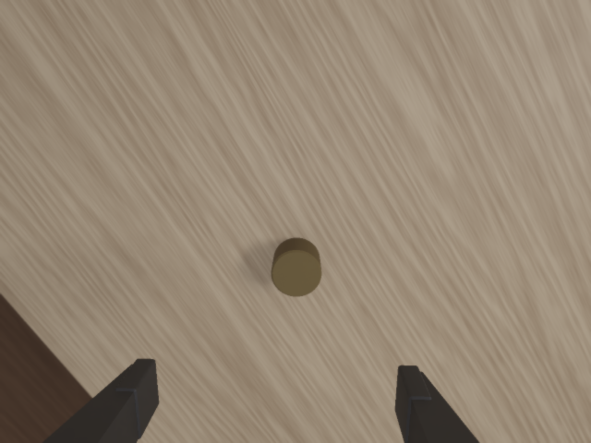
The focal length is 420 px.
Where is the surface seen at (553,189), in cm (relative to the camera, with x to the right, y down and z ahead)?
(15.5, -1.9, 25.0)

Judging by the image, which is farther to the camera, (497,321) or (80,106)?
(497,321)

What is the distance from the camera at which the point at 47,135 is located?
0.24m

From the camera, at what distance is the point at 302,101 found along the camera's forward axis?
238mm

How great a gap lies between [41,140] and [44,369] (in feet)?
1.85

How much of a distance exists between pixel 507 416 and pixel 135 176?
0.990 feet

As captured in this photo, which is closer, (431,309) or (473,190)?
(473,190)

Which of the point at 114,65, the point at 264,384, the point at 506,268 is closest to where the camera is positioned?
the point at 114,65

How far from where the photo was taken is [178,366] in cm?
28.9

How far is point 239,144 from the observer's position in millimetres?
245

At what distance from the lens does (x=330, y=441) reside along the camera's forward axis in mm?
306

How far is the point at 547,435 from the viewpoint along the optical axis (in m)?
0.30

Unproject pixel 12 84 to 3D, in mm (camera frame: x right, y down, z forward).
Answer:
(-161, -78, 238)

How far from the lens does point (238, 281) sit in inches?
10.65

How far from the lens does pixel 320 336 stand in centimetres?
28.1

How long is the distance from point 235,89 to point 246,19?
37 millimetres

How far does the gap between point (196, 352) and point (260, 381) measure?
0.163ft

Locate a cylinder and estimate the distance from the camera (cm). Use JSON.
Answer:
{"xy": [296, 267], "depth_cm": 24.1}
